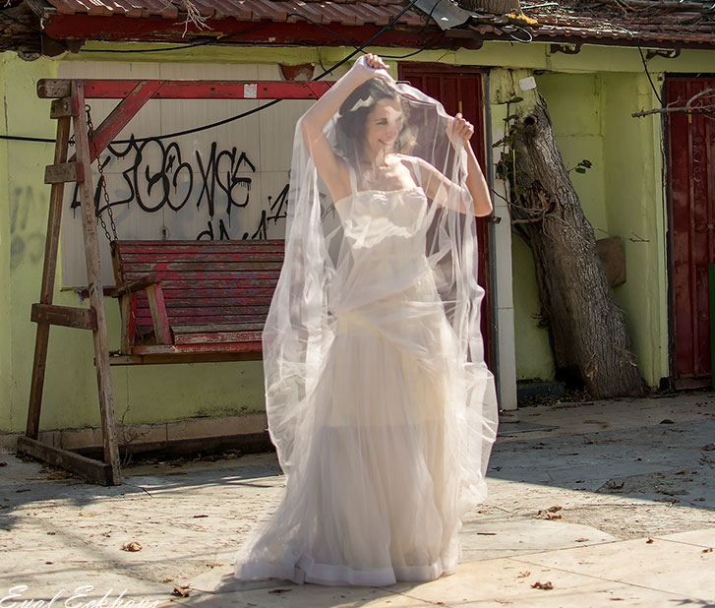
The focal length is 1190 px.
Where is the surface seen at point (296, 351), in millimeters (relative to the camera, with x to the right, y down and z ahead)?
(-278, 218, 5412)

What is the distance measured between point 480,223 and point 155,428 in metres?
3.48

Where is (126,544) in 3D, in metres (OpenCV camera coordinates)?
(-1.13, 1.17, 5.78)

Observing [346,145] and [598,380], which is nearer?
[346,145]

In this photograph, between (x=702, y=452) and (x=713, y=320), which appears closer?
(x=702, y=452)

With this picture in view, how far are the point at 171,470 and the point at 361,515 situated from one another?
11.4ft

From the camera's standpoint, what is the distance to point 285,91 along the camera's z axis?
8014mm

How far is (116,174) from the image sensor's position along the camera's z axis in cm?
903

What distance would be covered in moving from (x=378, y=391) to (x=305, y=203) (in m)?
0.94

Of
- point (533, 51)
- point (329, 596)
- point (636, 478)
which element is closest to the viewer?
point (329, 596)

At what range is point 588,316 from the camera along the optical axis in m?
11.0

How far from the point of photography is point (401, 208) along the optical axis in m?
5.25

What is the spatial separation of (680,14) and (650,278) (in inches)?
105

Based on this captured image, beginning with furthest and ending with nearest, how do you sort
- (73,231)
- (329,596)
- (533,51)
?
1. (533,51)
2. (73,231)
3. (329,596)

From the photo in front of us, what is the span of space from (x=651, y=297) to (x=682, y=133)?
162 cm

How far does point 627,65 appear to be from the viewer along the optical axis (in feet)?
37.0

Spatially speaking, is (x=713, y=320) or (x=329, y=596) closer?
(x=329, y=596)

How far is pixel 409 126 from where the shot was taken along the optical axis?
5517mm

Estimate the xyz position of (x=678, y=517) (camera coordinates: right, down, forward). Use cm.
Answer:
(167, 112, 619)

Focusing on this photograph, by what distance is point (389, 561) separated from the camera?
4.96 meters

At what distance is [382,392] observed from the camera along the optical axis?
5104 mm

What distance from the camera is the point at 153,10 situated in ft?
27.0

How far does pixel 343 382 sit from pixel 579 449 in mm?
3865
